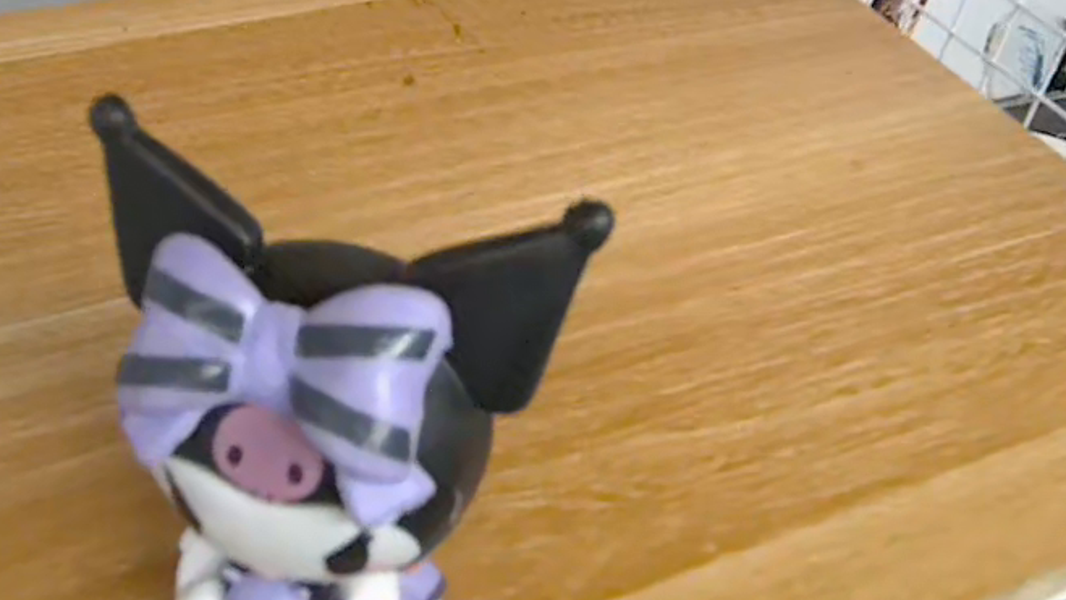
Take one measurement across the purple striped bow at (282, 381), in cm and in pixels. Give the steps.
Real size ≈ 3.1 cm
Edges: (130, 345), (421, 414)
Size in pixels = √((421 − 130)² + (414 − 345)²) = 299 px
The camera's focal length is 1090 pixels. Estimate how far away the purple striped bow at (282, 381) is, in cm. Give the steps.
Distance from the camera = focal length × real size ÷ size in pixels = 1090 × 3.1 ÷ 299 = 11.3 cm
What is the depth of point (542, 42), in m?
0.245
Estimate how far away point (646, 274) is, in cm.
19.1
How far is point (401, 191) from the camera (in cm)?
20.4
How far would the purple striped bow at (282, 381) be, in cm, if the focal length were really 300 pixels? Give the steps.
Distance from the camera = focal length × real size ÷ size in pixels = 300 × 3.1 ÷ 299 = 3.1 cm
